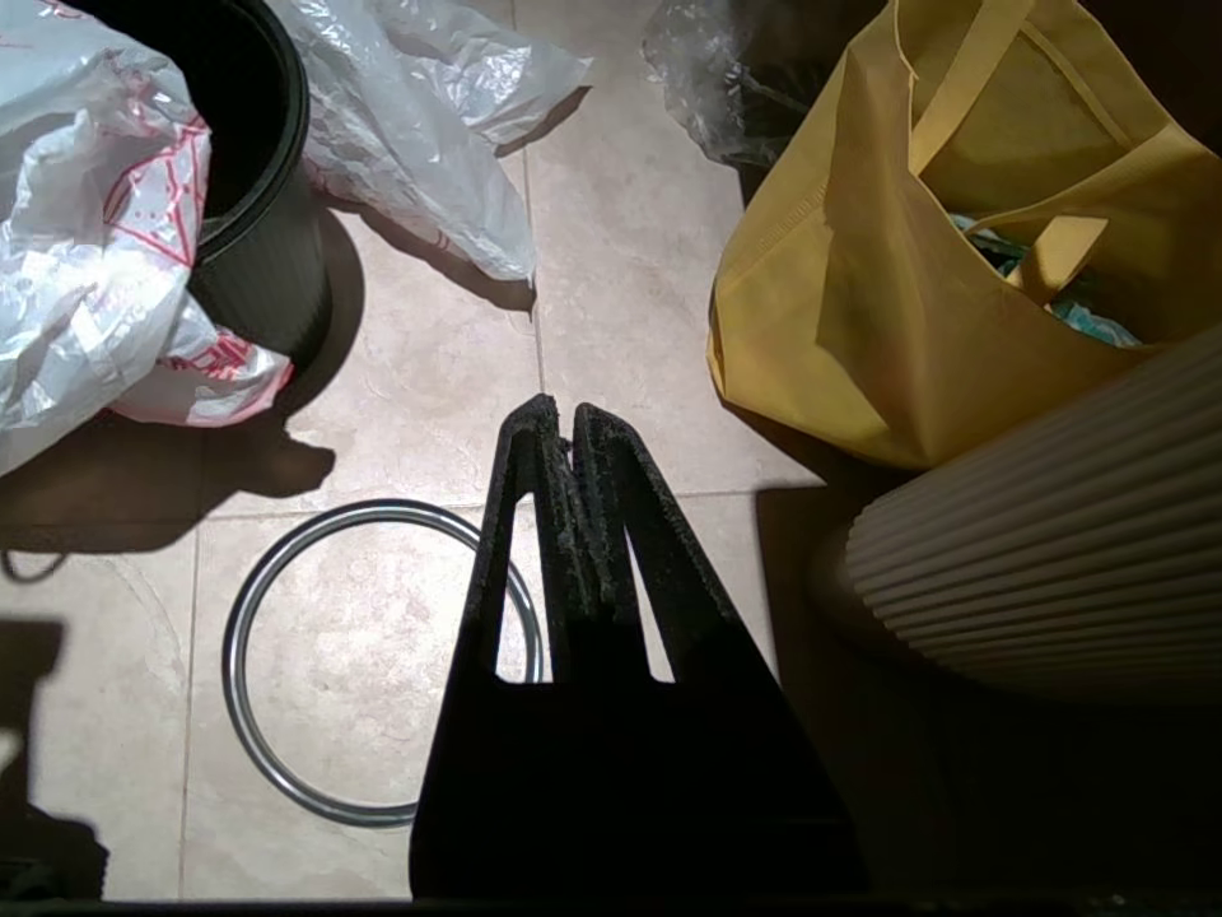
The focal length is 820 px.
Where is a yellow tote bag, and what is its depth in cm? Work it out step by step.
Pixel: (990, 119)
Opposite edges: (835, 442), (1145, 89)
Apparent size = sqrt((1145 - 835)**2 + (442 - 89)**2) = 470 px
Actual size ~ 30.1 cm
Depth = focal length * actual size / apparent size = 820 * 30.1 / 470 = 52.5 cm
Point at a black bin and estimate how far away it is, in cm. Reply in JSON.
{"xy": [261, 291], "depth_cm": 55.3}
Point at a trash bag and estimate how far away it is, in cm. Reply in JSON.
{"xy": [435, 87], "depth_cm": 74.1}
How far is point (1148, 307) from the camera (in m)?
0.505
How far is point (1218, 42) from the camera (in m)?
0.653
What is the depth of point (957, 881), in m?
0.623
